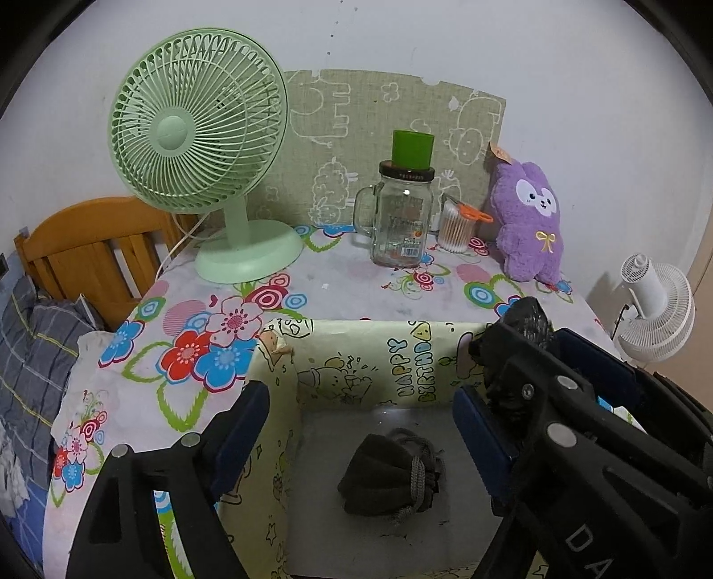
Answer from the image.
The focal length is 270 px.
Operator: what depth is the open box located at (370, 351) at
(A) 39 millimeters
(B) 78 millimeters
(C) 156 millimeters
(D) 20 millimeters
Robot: C
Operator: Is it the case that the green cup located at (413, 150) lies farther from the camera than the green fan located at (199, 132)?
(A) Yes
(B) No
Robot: A
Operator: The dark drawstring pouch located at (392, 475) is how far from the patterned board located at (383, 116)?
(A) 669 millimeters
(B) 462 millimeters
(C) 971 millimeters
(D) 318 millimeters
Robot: B
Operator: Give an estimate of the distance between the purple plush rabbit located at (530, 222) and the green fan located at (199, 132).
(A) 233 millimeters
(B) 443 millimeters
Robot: B
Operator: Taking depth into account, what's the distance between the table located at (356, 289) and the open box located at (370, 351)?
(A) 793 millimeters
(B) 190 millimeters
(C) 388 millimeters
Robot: B
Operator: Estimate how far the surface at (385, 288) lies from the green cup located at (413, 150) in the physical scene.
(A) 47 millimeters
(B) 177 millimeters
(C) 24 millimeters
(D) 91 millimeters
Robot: B
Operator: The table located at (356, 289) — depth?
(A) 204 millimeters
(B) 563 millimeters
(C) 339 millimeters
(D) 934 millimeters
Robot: C
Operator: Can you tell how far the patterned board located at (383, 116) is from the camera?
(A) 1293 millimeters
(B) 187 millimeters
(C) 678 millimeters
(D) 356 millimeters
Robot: D
